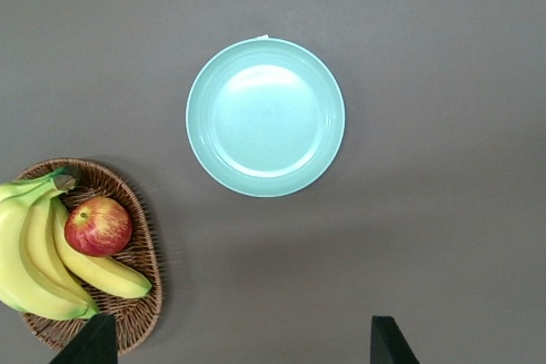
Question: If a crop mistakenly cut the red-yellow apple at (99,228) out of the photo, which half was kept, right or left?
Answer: right

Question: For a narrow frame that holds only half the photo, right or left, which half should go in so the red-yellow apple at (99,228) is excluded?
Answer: right

